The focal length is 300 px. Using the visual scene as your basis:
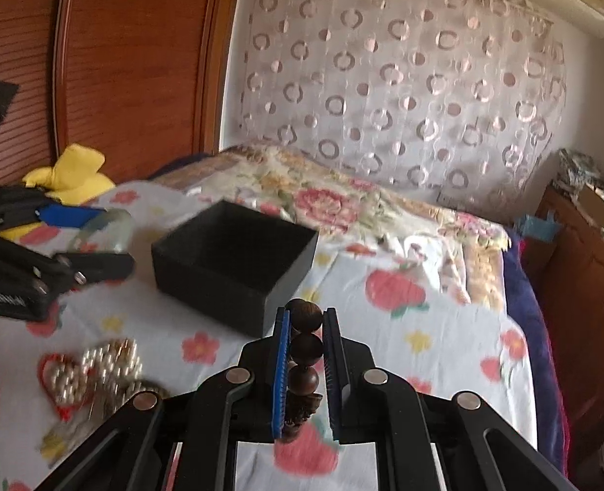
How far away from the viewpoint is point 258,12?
5.634 feet

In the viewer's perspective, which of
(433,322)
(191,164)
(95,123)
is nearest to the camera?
(433,322)

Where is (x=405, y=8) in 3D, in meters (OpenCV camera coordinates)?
(0.659, -1.518, 1.401)

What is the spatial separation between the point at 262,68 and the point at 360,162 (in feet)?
3.335

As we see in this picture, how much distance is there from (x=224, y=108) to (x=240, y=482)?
8.105ft

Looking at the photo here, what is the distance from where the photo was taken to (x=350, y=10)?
1.536 m

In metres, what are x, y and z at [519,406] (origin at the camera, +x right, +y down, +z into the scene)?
(0.221, 0.166, 0.216)

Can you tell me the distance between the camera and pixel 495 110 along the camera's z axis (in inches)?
58.95

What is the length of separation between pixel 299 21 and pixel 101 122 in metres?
1.595

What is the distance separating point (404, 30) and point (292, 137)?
1130 mm

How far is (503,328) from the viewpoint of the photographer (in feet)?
1.024

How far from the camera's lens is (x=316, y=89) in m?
1.901

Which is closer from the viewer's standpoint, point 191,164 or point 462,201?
point 191,164

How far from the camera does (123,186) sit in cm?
47.6

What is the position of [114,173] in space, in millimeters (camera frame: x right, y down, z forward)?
(-688, -263, 930)

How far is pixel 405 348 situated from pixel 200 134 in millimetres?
1372

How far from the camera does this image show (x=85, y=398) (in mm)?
174

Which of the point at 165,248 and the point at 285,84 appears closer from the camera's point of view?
the point at 165,248

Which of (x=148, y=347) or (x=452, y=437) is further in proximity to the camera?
(x=148, y=347)

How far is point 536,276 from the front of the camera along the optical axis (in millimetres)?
1406

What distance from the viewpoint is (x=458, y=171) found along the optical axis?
1804 mm

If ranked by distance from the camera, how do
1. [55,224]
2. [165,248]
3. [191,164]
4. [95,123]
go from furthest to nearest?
[191,164], [95,123], [165,248], [55,224]

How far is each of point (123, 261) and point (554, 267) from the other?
192.4cm
